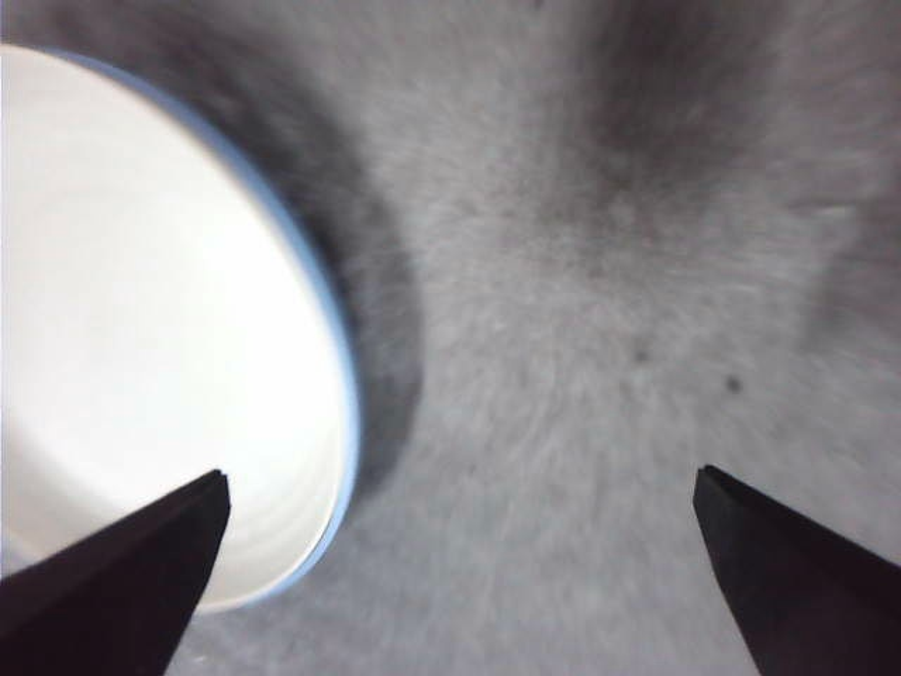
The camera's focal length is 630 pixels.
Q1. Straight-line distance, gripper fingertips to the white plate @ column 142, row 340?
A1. 0.166 m

